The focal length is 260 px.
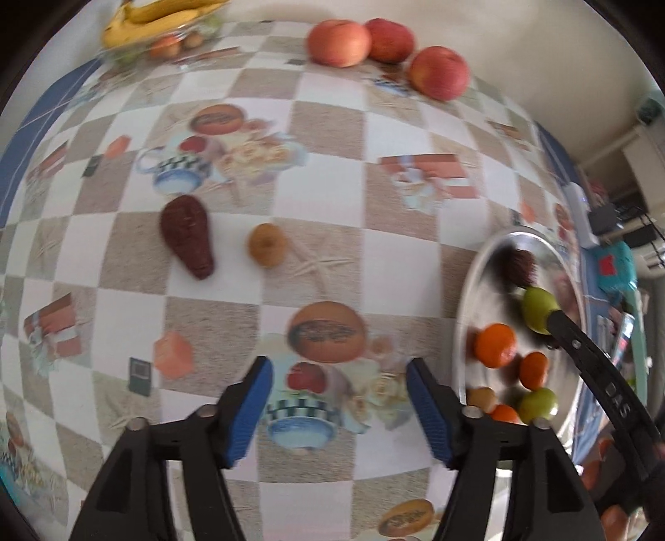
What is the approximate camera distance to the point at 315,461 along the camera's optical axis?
0.483 feet

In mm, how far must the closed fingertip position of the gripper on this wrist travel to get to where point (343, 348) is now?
36

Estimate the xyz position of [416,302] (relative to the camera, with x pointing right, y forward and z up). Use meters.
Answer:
(0.059, 0.184, -0.007)

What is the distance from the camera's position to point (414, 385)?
0.099m

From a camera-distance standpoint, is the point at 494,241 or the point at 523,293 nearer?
the point at 494,241

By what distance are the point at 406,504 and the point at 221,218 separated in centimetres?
26.5

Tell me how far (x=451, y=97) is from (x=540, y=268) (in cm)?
23.3

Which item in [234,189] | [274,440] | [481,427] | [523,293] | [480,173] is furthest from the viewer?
[480,173]

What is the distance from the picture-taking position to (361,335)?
0.560 feet

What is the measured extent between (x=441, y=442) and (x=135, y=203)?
23.9 cm

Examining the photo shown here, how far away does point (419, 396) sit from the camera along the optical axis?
0.304 ft

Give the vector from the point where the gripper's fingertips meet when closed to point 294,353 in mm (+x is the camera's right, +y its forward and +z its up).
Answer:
(-27, 28, -4)

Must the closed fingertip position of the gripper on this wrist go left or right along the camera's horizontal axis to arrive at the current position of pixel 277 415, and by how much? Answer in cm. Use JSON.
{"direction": "left", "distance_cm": 3.8}

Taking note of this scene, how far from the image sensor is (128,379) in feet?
0.413

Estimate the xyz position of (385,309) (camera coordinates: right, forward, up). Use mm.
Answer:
(34, 178, -12)

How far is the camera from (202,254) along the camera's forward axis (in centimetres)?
13.6

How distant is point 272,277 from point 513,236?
0.204 meters

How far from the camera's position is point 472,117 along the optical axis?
25.2cm

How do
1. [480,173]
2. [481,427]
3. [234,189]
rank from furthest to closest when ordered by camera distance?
[480,173]
[234,189]
[481,427]

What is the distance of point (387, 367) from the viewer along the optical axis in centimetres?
17.1

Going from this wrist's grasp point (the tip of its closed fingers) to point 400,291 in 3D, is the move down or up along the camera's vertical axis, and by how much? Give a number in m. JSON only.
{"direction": "up", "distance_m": 0.036}

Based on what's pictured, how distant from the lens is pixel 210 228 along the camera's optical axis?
0.520 ft

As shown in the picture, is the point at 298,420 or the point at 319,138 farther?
the point at 319,138

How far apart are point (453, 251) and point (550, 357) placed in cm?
18.9

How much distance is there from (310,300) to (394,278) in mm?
64

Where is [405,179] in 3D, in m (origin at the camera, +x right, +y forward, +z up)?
(0.059, 0.198, 0.097)
